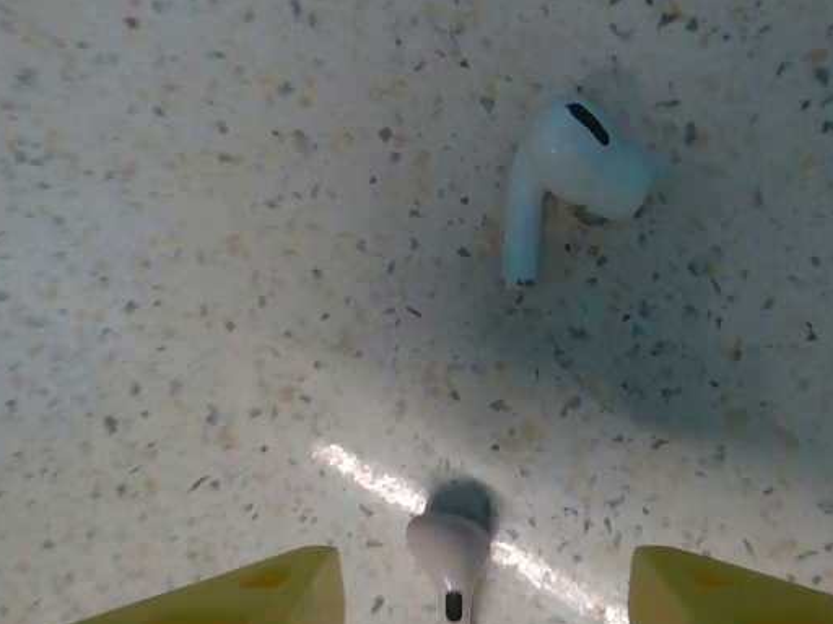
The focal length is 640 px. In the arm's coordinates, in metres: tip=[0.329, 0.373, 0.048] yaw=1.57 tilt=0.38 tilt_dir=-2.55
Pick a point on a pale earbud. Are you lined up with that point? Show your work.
Pale earbud: at (448, 559)
Where the gripper would land: (521, 493)
Error right in the picture ≈ -0.012 m
Error up in the picture ≈ -0.009 m
Picture right, in the arm's axes = (cos(yaw), sin(yaw)) = (cos(1.57), sin(1.57)) = (0.001, 1.000)
Picture up, in the arm's axes = (-sin(yaw), cos(yaw)) = (-1.000, 0.001)
Move = error right × picture right + error up × picture up = -0.012 × (0.001, 1.000) + (-0.009) × (-1.000, 0.001) = (0.009, -0.012) m
New position = tip + move = (0.329, 0.373) + (0.009, -0.012) = (0.338, 0.361) m
Distance to move = √(0.009² + (-0.012)²) = 0.015 m
Lined up (within 0.02 m)? 0.015 < 0.02, so yes
